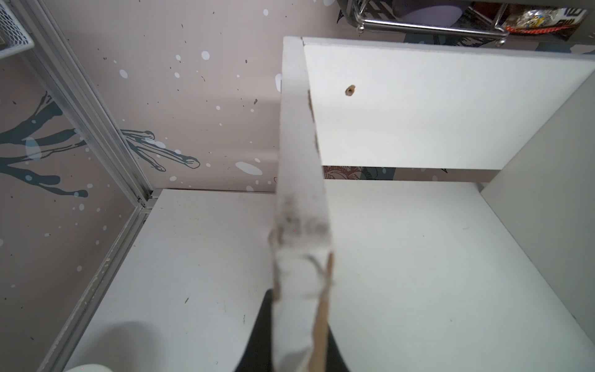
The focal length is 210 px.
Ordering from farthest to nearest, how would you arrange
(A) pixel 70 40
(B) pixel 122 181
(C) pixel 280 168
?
(B) pixel 122 181
(A) pixel 70 40
(C) pixel 280 168

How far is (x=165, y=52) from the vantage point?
0.34 meters

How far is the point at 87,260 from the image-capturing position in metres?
0.40

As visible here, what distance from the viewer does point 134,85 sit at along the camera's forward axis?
0.37m

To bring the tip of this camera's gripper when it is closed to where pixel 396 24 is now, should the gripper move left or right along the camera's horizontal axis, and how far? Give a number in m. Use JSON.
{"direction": "right", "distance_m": 0.084}

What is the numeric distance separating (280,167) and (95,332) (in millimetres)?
449

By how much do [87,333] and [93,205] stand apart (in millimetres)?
212

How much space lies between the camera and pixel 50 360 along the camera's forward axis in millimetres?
327

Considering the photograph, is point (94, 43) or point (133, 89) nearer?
point (94, 43)

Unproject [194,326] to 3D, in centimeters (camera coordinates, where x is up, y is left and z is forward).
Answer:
(-21.3, 15.8, 32.9)

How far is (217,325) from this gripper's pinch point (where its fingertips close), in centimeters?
31.2

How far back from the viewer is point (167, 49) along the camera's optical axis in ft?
1.10

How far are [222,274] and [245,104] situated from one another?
303mm

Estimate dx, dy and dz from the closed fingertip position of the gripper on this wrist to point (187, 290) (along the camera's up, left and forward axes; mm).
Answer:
(-127, 184, 266)

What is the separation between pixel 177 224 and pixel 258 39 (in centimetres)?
37.3

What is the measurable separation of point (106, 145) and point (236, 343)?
0.42 m

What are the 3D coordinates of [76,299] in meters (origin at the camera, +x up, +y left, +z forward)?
(-0.201, 0.396, 0.378)

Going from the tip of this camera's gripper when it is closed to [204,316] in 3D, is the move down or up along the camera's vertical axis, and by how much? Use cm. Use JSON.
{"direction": "down", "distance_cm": 15.4}

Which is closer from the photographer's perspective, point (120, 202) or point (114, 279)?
point (114, 279)

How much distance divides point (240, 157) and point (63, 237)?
331mm

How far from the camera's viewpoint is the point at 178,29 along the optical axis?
0.32 meters

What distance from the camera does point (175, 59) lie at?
0.35m

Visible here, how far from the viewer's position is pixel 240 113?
0.41 meters

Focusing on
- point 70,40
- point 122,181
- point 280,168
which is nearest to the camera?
point 280,168

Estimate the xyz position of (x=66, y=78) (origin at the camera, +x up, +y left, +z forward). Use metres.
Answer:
(0.156, 0.366, 0.334)

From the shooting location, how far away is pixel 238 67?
0.36 meters

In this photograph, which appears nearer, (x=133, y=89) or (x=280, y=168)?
(x=280, y=168)
